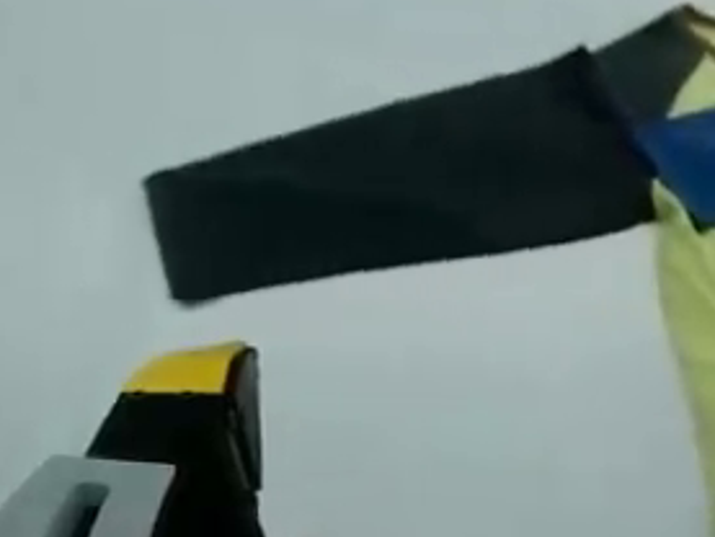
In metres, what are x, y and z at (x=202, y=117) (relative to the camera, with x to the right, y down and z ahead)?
(-0.109, -0.093, 0.354)

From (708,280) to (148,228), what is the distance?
13.74 inches

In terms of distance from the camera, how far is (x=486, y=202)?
1.072ft

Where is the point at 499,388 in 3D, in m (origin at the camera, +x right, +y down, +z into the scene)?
(0.072, 0.066, 0.287)

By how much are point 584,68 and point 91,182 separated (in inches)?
14.25

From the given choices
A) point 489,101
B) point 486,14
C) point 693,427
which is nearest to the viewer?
point 693,427

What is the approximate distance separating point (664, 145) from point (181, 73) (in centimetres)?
35.3

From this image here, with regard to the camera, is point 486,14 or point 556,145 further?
point 486,14

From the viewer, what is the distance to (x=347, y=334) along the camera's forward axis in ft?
0.988

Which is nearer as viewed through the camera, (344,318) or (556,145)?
(344,318)

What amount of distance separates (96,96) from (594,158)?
36.2 cm

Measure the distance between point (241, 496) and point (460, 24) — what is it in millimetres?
382

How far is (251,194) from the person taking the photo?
0.332m

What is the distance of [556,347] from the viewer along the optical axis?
0.293 m

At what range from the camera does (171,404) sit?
10.3 cm

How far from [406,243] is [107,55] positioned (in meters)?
0.274

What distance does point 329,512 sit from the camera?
10.50 inches

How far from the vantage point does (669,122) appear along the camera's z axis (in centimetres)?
34.2

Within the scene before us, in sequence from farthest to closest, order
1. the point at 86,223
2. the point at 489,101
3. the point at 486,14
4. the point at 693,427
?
the point at 486,14, the point at 489,101, the point at 86,223, the point at 693,427

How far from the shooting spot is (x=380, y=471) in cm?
27.4

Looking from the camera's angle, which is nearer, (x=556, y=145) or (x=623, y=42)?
(x=556, y=145)

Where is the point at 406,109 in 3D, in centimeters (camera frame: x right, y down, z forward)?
(3.1, -10.5, 35.4)

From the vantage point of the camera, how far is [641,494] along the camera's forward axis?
25.8cm
